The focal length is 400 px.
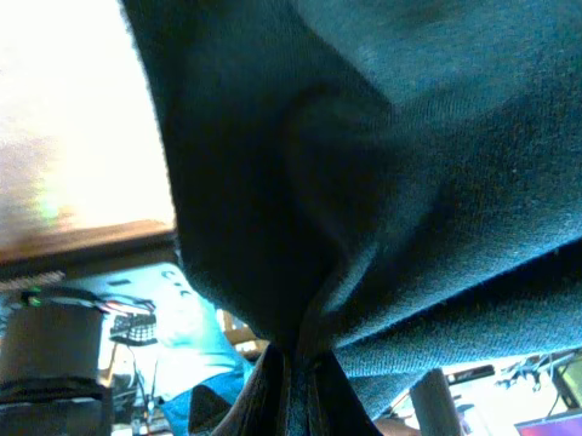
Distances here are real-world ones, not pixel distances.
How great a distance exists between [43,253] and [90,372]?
0.091 metres

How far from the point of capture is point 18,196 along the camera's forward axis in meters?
0.232

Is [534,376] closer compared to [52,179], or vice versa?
[52,179]

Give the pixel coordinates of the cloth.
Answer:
(421, 158)

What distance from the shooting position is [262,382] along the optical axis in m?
0.069

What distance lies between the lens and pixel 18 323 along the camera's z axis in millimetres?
256

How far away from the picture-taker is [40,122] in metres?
0.191

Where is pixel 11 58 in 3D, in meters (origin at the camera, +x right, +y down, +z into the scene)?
(-0.114, -0.065, 0.163)

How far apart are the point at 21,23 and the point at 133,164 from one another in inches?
3.35

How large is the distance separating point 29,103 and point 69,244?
0.418 feet

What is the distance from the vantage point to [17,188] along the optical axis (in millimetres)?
226

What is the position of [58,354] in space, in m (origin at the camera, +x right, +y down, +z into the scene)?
(-0.151, 0.089, 0.258)

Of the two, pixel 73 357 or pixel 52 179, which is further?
pixel 73 357

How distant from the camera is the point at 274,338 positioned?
91mm

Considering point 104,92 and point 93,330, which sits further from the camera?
point 93,330

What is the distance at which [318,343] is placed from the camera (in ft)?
0.289

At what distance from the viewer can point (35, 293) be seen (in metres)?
0.267
